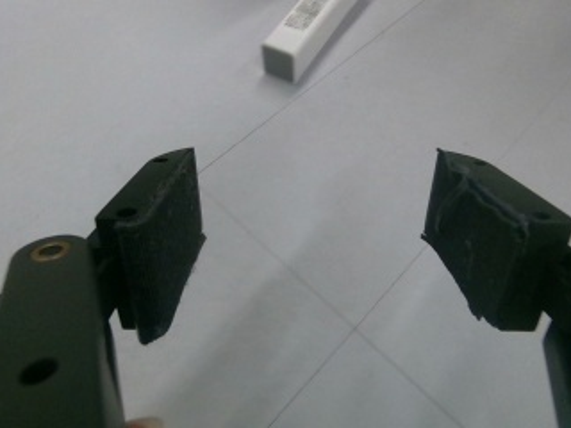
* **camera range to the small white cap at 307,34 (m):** 0.186
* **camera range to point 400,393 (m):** 0.128
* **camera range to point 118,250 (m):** 0.073
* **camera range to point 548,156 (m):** 0.173
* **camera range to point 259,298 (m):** 0.145
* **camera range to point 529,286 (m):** 0.072
